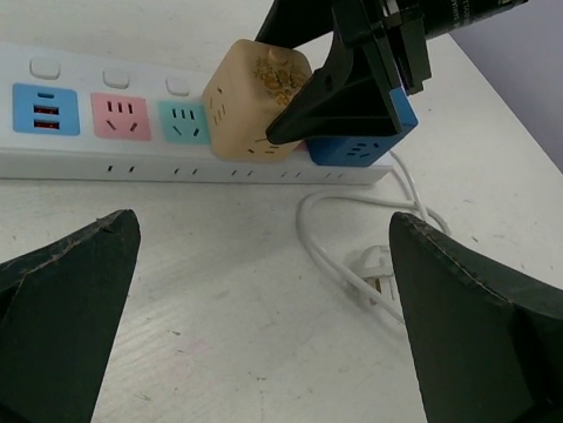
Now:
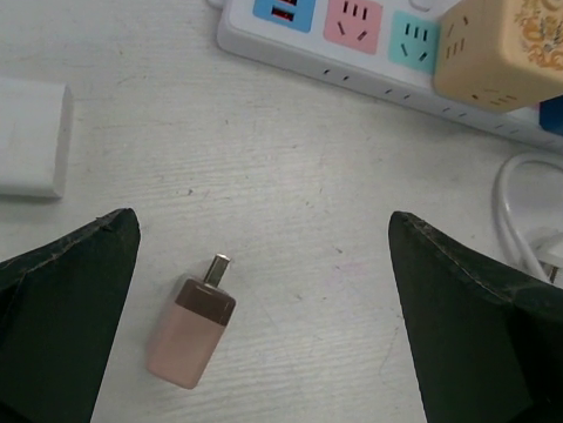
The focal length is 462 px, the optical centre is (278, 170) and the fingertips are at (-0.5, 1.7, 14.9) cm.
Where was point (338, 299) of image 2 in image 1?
[191, 384]
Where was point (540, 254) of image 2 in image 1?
[359, 272]
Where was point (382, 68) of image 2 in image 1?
[163, 150]
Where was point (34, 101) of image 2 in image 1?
out of view
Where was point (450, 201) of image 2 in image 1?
[269, 252]
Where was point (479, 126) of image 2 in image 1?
[267, 180]
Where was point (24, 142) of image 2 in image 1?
out of view
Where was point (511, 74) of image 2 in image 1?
[270, 118]
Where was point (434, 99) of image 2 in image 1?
[220, 165]
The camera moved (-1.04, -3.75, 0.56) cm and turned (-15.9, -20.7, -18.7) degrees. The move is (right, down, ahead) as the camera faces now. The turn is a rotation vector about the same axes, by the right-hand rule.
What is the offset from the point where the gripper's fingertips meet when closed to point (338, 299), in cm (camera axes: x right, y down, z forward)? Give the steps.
Match in image 1: (191, 384)
Lens distortion: small
With the camera's turn undone = (191, 384) rotated by (15.9, 20.7, 18.7) degrees = (320, 232)
Shift in y = 232 - 299 = -67 px
Pixels from centre = 232 - 170 = 62 px
Depth = (focal length · move down - pixels from centre · move ahead) / shift = (462 · (-3.75) - 62 · 0.56) / (-67) = (-1732.5 - 34.72) / (-67) = -1767.22 / (-67) = 26.4 cm
Right of the camera = (x - centre x) · depth / focal length = (338 - 278) · 26.4 / 462 = 3.4 cm
Down from the camera = (y - centre y) · depth / focal length = (299 - 170) · 26.4 / 462 = 7.4 cm
From the fingertips = (right, down, depth) - fingertips = (3.4, 7.4, 26.4) - (-0.5, 1.7, 14.9) = (3.9, 5.7, 11.5) cm
Between the fingers? no
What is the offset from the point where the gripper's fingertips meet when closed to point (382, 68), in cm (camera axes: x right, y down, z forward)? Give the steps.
Match in image 1: (163, 150)
Lens distortion: small
With the camera's turn undone = (163, 150) rotated by (15.9, 20.7, 18.7) degrees = (364, 9)
Shift in y = 9 - 68 = -59 px
Pixels from centre = 9 - 170 = -161 px
Depth = (focal length · move down - pixels from centre · move ahead) / shift = (462 · (-3.75) - (-161) · 0.56) / (-59) = (-1732.5 - (-90.16)) / (-59) = -1642.34 / (-59) = 27.8 cm
Right of the camera = (x - centre x) · depth / focal length = (382 - 278) · 27.8 / 462 = 6.3 cm
Down from the camera = (y - centre y) · depth / focal length = (68 - 170) · 27.8 / 462 = -6.1 cm
From the fingertips = (right, down, depth) - fingertips = (6.3, -6.1, 27.8) - (-0.5, 1.7, 14.9) = (6.8, -7.8, 12.9) cm
Between the fingers? no
